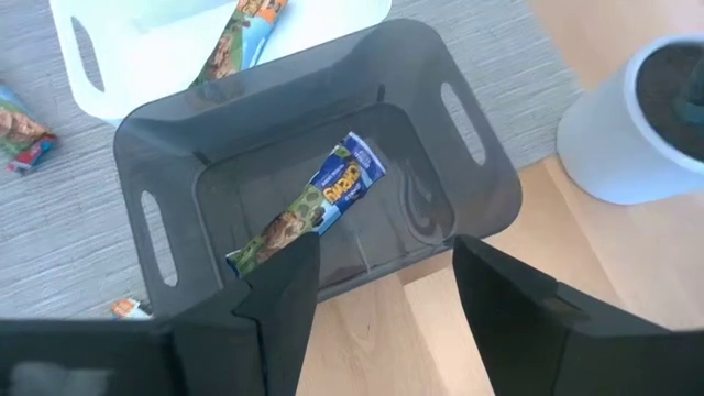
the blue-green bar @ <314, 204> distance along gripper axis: 12.4 cm
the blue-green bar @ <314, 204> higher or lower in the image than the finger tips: higher
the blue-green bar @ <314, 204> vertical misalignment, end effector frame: 3.0 cm down
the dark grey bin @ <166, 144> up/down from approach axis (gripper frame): 1.0 cm up
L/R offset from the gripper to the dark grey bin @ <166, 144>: 12.3 cm to the left
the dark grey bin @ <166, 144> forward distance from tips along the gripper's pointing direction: 12.1 cm
